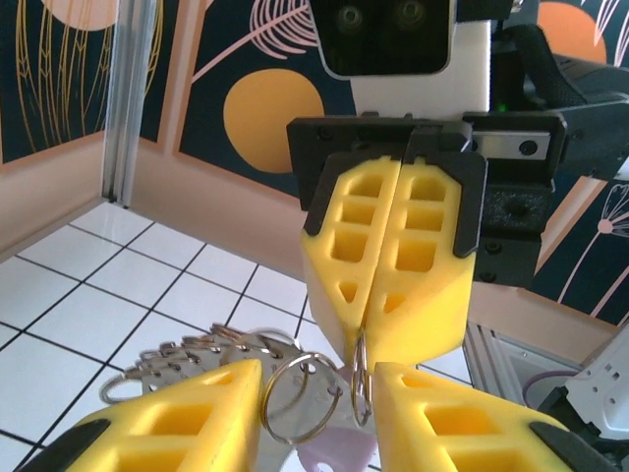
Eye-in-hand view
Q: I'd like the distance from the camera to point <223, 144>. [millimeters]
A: 698 millimeters
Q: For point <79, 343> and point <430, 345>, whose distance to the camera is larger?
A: point <79, 343>
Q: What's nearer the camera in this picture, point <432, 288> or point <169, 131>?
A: point <432, 288>
